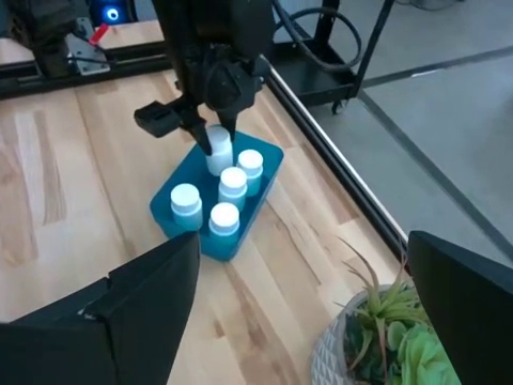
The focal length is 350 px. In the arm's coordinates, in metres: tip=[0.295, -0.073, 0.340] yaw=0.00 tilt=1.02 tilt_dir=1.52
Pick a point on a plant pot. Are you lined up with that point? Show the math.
Plant pot: pixel (328, 362)
Going straight down, the gripper lands: below the picture
Error right in the picture ~ 0.063 m
Error up in the picture ~ 0.023 m
Picture right, in the arm's axes = (cos(yaw), sin(yaw)) = (cos(0.00), sin(0.00)) = (1.000, 0.000)
Picture up, in the arm's axes = (-sin(yaw), cos(yaw)) = (0.000, 1.000)
Move = error right * picture right + error up * picture up = 0.063 * (1.000, 0.000) + 0.023 * (0.000, 1.000) = (0.063, 0.023) m
Goal = tip + move = (0.295, -0.073) + (0.063, 0.023) = (0.358, -0.050) m
Distance to move = sqrt(0.063**2 + 0.023**2) = 0.067 m
Lined up (within 0.02 m)? 0.067 >= 0.02, so no
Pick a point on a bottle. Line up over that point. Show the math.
Bottle: pixel (250, 159)
Going straight down, the gripper lands: below the picture
Error right in the picture ~ -0.028 m
Error up in the picture ~ 0.291 m
Picture right, in the arm's axes = (cos(yaw), sin(yaw)) = (cos(0.00), sin(0.00)) = (1.000, 0.000)
Picture up, in the arm's axes = (-sin(yaw), cos(yaw)) = (0.000, 1.000)
Move = error right * picture right + error up * picture up = -0.028 * (1.000, 0.000) + 0.291 * (0.000, 1.000) = (-0.028, 0.291) m
Goal = tip + move = (0.295, -0.073) + (-0.028, 0.291) = (0.267, 0.218) m
Distance to move = sqrt((-0.028)**2 + 0.291**2) = 0.292 m
Lined up before the move (within 0.02 m)? 0.292 >= 0.02, so no
